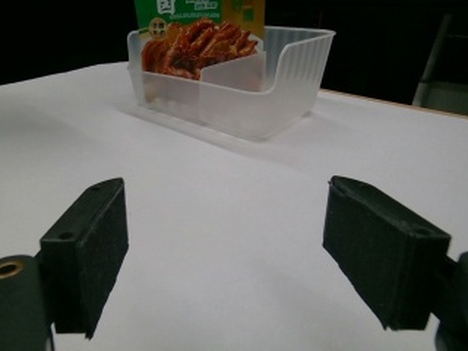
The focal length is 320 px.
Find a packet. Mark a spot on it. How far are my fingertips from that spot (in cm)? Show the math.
Where the fingertips would meet: at (223, 193), depth ≈ 11.2 cm
Packet: at (198, 32), depth ≈ 38.4 cm
Ahead = object depth - fingertip depth = 38.4 - 11.2 = 27.2 cm
Right of the fingertips ≈ -0.9 cm
Down from the fingertips ≈ -17.9 cm
Distance = √(ahead² + right² + down²) = √(27.2² + (-0.9)² + (-17.9)²) = 32.6 cm
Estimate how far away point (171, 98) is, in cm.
38.6
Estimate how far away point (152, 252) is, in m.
0.201
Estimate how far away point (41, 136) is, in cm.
36.3
